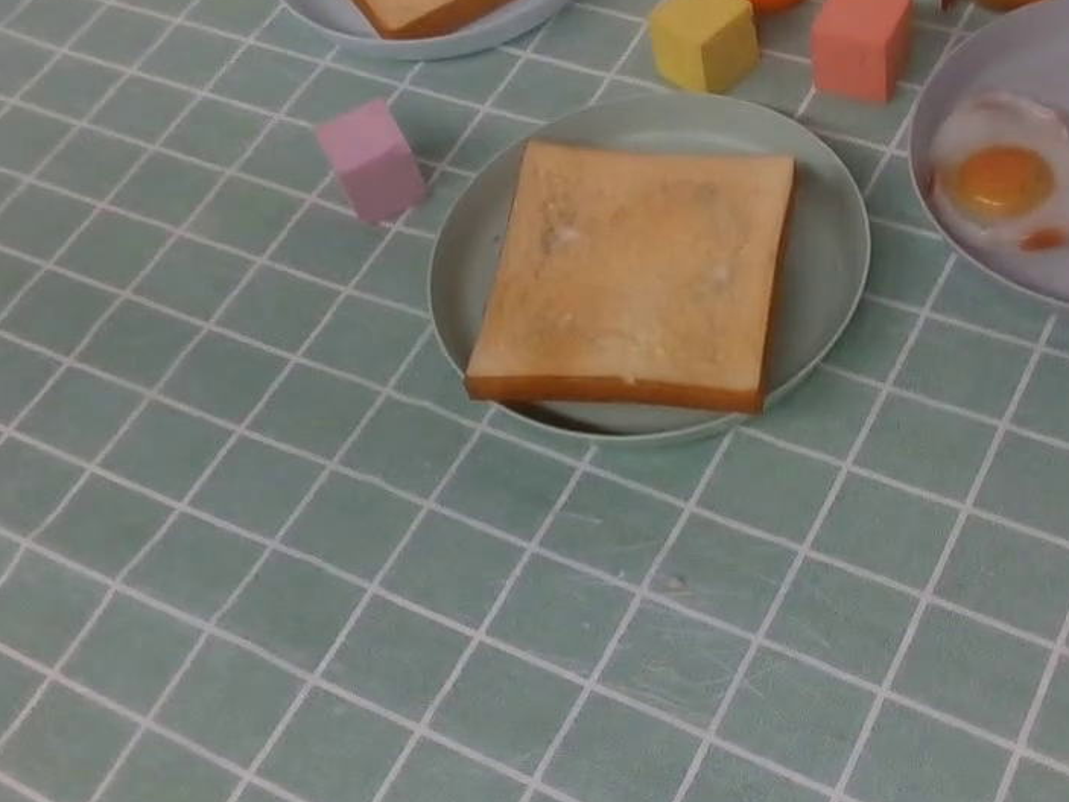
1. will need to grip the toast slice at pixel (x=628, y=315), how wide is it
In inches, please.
About 5 in
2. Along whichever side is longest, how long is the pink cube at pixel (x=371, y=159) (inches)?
About 2 in
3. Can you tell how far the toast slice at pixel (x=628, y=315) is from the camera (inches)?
About 21 in
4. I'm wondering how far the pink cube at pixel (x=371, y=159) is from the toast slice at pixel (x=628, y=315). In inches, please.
About 6 in
